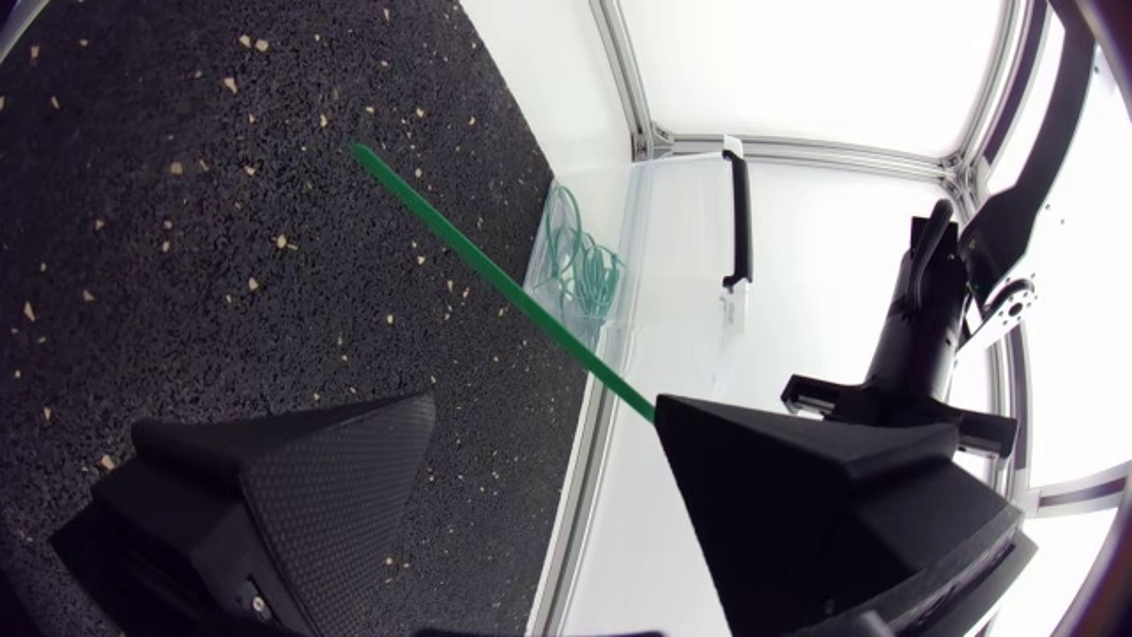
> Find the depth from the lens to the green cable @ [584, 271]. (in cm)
approx. 31.9 cm
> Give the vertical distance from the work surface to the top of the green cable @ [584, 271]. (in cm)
approx. 7.6 cm
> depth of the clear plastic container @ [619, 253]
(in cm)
approx. 31.1 cm
